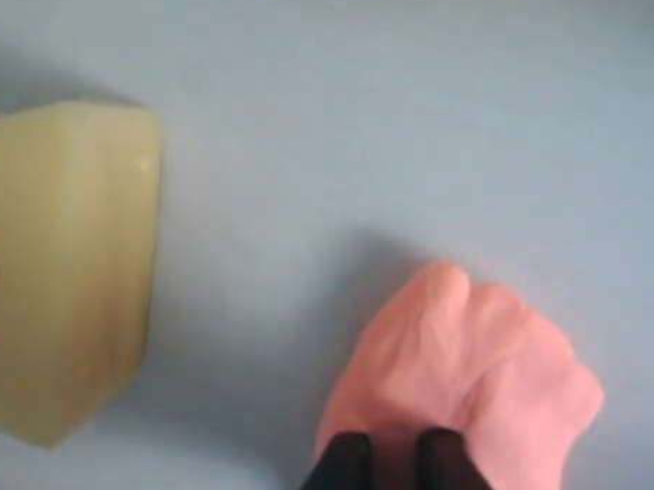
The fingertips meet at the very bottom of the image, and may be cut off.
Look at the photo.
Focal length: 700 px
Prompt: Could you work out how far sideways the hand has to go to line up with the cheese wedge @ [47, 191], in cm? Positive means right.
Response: -5.2

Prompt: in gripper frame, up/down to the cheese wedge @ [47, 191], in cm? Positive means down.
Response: -5.1

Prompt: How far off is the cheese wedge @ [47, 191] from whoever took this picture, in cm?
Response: 10.5

